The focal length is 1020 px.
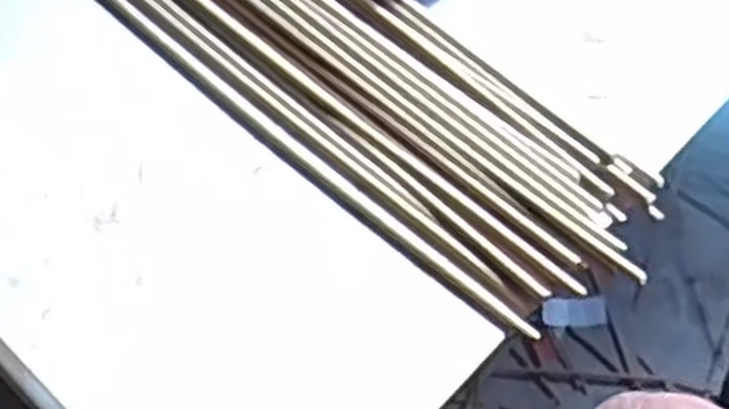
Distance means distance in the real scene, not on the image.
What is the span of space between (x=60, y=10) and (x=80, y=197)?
3.92 inches

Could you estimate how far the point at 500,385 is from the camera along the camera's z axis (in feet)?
2.75

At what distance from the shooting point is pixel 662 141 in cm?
43.8

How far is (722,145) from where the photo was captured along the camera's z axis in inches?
37.88

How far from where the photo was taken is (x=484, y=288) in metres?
0.40

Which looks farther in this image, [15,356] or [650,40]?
[650,40]

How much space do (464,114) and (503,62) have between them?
0.04 metres

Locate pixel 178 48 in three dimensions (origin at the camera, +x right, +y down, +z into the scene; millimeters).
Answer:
(-82, -69, 450)

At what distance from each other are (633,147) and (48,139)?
0.809 ft

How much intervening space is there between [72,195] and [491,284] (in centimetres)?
17.1

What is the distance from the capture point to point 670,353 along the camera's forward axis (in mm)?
863

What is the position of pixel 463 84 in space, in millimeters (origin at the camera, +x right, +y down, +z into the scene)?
(43, -52, 441)

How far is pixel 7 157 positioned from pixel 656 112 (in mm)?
277

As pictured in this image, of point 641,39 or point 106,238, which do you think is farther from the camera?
point 641,39

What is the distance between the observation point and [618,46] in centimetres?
47.0

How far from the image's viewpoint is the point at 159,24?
45.4cm

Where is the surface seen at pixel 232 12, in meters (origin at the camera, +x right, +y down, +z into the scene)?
(-0.059, -0.086, 0.458)

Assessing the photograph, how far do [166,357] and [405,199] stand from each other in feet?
0.37

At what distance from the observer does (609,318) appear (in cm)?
87.1

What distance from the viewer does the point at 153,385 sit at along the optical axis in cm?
38.1
